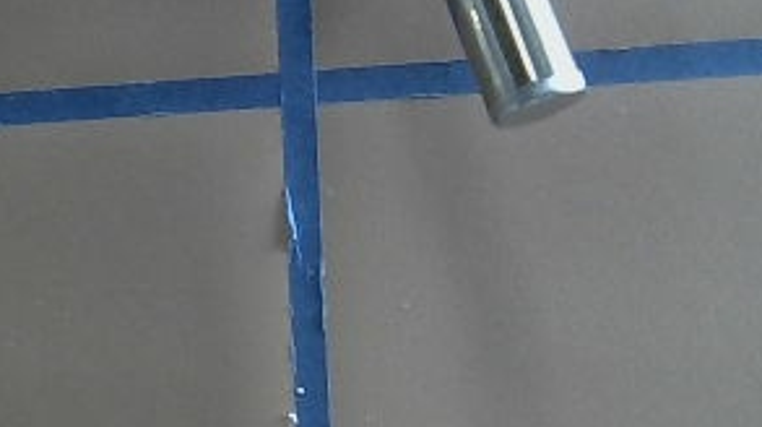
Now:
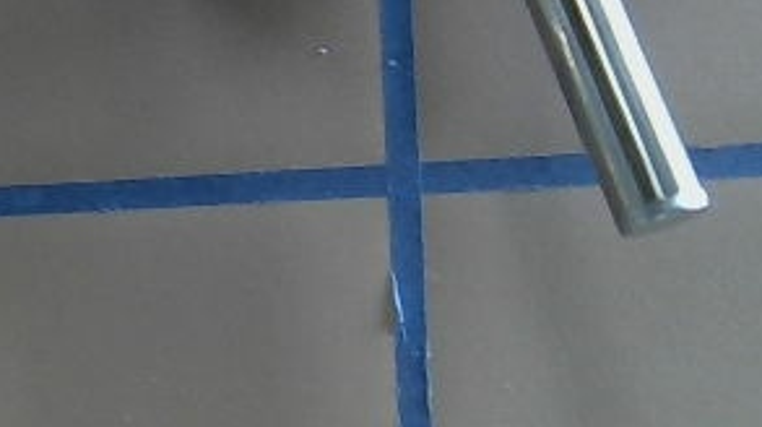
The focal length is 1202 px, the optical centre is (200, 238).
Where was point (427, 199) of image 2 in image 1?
[322, 109]
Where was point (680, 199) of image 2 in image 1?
[553, 82]
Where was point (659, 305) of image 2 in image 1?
[563, 218]
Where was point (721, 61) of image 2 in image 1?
out of view
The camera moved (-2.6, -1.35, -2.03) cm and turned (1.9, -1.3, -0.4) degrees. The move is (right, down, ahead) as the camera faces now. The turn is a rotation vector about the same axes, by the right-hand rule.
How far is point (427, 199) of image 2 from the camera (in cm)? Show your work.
Match in image 1: (322, 109)
Lens distortion: small
Corrected for the turn = (322, 109) rotated by (-1.9, 1.3, 0.4) degrees = (350, 150)
Disparity in x = 350 - 427 = -77 px
Pixels from centre = 350 - 200 = 150 px
Depth = (focal length * move right - pixels from centre * move ahead) / disparity = (1202 * (-2.6) - 150 * (-2.03)) / (-77) = (-3125.2 - (-304.5)) / (-77) = -2820.7 / (-77) = 36.6 cm
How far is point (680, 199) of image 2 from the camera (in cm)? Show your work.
Match in image 1: (553, 82)
Lens distortion: small
Corrected for the turn = (553, 82) rotated by (-1.9, 1.3, 0.4) degrees = (582, 124)
Disparity in x = 582 - 680 = -98 px
Pixels from centre = 582 - 200 = 382 px
Depth = (focal length * move right - pixels from centre * move ahead) / disparity = (1202 * (-2.6) - 382 * (-2.03)) / (-98) = (-3125.2 - (-775.46)) / (-98) = -2349.74 / (-98) = 24.0 cm
